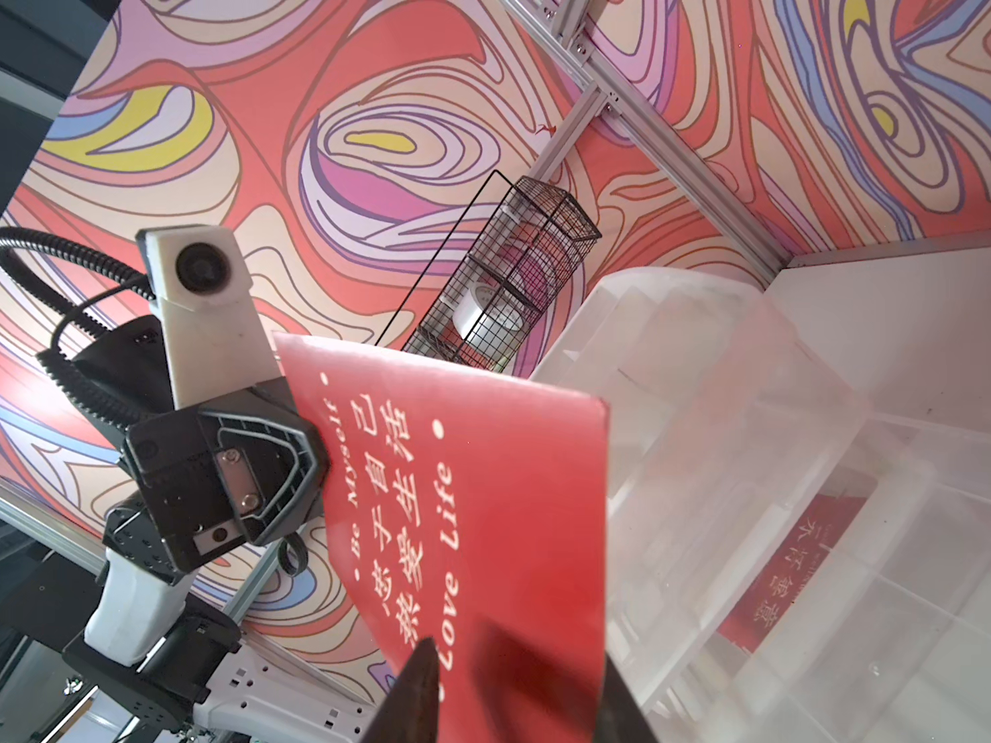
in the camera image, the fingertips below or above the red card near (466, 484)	below
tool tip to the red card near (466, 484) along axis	10 mm
